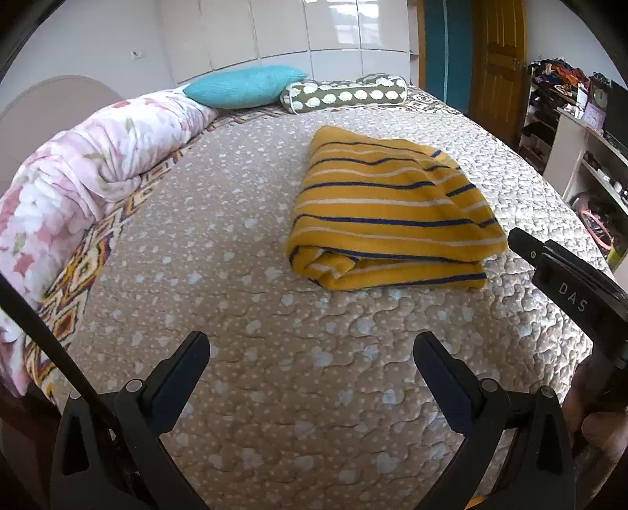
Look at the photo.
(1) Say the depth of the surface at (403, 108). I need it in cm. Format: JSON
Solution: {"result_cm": 62.5}
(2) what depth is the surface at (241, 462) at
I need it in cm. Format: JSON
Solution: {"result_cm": 12.0}
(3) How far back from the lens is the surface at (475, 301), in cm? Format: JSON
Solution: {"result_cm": 18.2}
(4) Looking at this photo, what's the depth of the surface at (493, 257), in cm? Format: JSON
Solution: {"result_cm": 21.0}
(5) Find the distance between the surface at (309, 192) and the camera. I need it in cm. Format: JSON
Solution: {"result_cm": 23.2}
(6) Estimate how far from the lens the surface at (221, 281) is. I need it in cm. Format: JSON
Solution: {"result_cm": 23.6}
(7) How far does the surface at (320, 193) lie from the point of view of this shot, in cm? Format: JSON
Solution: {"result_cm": 22.7}
